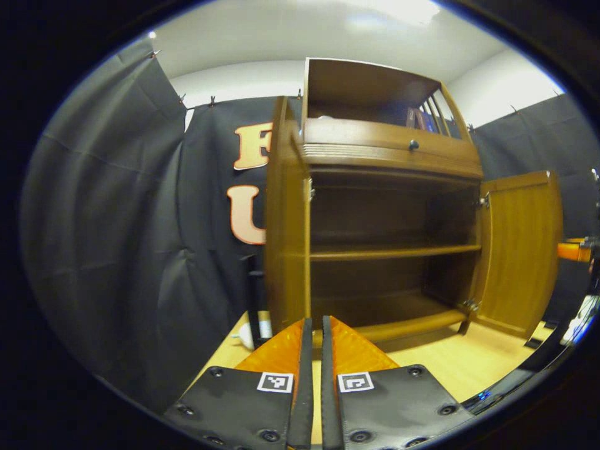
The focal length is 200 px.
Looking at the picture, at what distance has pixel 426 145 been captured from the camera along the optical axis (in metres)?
0.436

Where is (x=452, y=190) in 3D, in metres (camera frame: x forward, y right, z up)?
(0.572, 0.561, 0.148)

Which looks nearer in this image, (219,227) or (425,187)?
(425,187)

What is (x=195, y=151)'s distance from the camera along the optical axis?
959 millimetres

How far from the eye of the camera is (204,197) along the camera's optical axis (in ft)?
3.258

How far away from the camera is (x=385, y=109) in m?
0.801

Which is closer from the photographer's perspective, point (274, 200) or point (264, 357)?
point (264, 357)

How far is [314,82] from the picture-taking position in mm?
654

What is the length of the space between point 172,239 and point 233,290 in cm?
46.7

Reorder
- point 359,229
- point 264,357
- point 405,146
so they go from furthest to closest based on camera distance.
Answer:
point 359,229 > point 405,146 > point 264,357

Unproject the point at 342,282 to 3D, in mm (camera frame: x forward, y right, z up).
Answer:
(797, 178, -274)

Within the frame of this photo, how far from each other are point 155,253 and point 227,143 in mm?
729

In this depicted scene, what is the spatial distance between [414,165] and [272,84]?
114.2 cm

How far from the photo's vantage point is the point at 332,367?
67mm

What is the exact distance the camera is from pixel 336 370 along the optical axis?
0.065m

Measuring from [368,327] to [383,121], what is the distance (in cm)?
101.7

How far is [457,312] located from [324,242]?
24.11 inches

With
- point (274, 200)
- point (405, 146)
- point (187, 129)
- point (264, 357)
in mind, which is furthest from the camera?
point (187, 129)

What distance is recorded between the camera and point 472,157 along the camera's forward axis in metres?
0.422

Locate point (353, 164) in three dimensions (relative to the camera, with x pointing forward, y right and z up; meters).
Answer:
(0.441, 0.124, 0.165)

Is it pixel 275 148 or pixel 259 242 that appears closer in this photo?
pixel 275 148

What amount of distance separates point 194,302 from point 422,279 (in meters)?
1.169

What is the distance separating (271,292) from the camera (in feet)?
0.508
